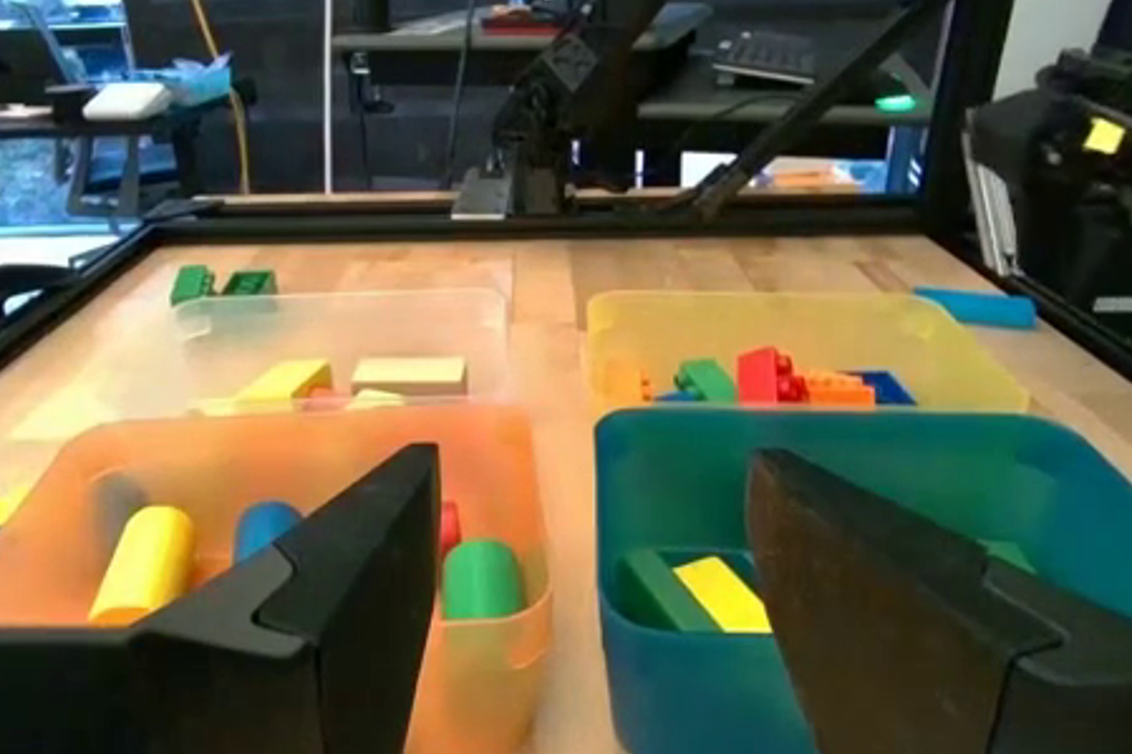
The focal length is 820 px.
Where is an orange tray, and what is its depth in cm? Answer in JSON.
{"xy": [207, 465], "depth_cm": 34.9}
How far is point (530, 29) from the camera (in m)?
1.075
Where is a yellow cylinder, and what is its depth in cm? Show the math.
Location: (147, 573)
Edges: (114, 557), (182, 585)
Size in the image = √((182 - 114)² + (585 - 557)²) = 74 px
Actual size ≈ 2.8 cm
Distance = focal length × actual size / size in the image = 820 × 2.8 / 74 = 31.0 cm
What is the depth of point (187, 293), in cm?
57.3
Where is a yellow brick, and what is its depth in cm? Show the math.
Location: (394, 374)
Edges: (354, 377), (465, 377)
Size in the image = 465 - 354 = 111 px
Actual size ≈ 6.1 cm
Distance = focal length × actual size / size in the image = 820 × 6.1 / 111 = 45.1 cm
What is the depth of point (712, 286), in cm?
64.4
